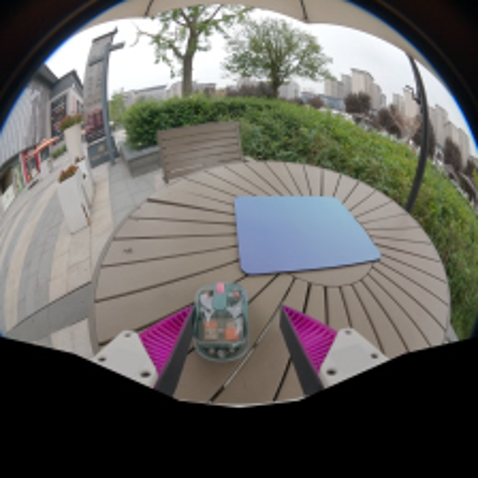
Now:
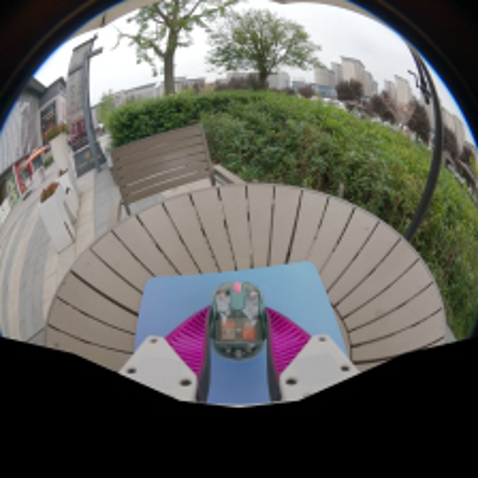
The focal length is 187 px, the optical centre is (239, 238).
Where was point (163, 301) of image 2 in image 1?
[248, 207]
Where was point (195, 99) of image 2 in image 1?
[212, 102]
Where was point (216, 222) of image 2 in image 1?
[270, 177]
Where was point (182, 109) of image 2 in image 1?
[200, 111]
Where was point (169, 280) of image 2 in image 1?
[249, 198]
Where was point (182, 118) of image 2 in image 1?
[200, 119]
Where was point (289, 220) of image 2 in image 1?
[316, 181]
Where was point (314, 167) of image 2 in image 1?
hidden
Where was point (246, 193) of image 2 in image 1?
[284, 166]
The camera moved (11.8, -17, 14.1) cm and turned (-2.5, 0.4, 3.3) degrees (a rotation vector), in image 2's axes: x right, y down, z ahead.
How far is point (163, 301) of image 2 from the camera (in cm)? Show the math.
In image 1: (248, 207)
Lens distortion: too large to triangulate
Depth by eye ~ 23.6 cm
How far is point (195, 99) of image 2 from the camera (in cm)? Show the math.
In image 1: (212, 102)
Lens distortion: too large to triangulate
Depth by eye ~ 253.4 cm
